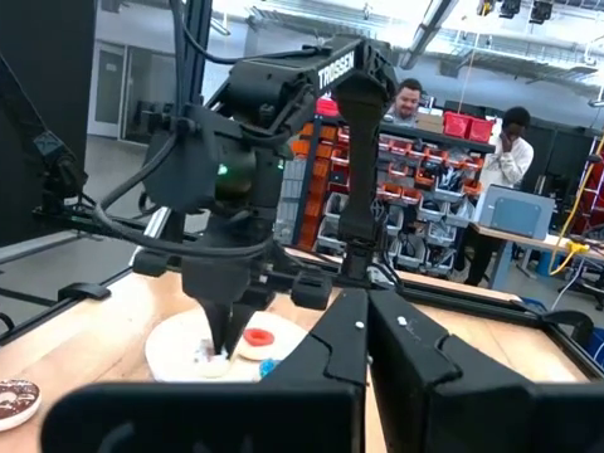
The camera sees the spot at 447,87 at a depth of 181.0 inches.
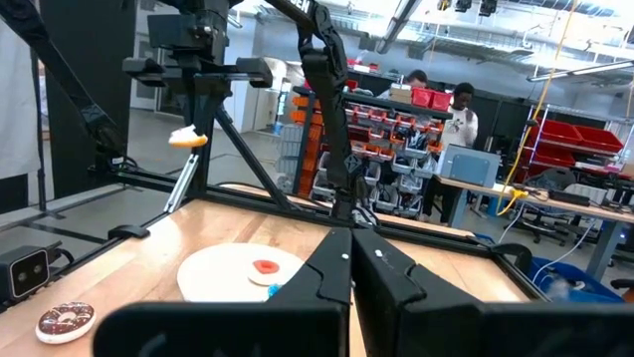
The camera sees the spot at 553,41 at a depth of 165.1 inches.
